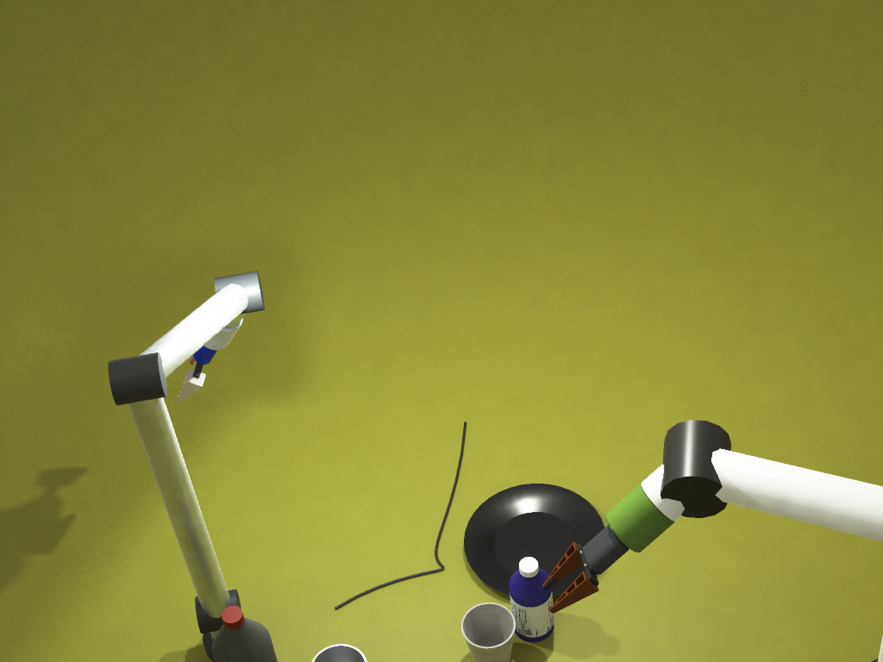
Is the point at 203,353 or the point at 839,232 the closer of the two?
the point at 203,353

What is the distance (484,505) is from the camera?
2.875 meters

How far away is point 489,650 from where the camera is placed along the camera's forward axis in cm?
260.1

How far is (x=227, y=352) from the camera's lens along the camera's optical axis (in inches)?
126.33

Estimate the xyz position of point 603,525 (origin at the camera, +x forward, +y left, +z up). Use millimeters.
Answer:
(2823, -272, -328)

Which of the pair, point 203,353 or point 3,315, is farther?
point 3,315

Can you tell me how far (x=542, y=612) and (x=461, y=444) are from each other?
442mm

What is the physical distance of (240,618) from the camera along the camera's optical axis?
2.401 metres

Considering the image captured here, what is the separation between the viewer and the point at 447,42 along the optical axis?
3.833 meters

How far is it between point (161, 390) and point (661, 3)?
206.8 cm

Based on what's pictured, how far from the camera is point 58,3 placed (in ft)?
13.394

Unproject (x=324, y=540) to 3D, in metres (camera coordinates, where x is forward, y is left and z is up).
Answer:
(2.876, 0.201, -0.359)

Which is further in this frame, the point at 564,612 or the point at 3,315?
the point at 3,315

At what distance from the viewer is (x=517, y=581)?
103.03 inches

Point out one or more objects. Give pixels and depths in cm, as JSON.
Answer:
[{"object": "bottle", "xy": [531, 602], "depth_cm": 261.5}, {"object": "cup", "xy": [489, 632], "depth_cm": 269.1}]

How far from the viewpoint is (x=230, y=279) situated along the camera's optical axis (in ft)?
8.191

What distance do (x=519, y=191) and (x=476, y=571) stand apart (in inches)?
38.16

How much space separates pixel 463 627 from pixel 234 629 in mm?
399
